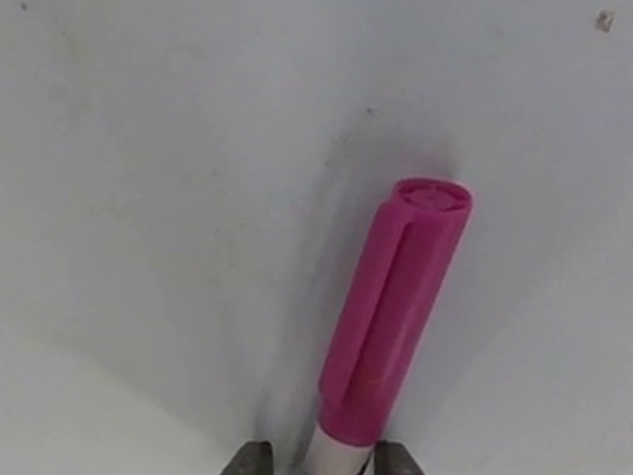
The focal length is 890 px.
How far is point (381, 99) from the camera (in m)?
0.12
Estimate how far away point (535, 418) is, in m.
0.15
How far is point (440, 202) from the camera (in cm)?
12.5
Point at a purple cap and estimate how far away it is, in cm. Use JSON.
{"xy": [424, 212], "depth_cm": 12.3}
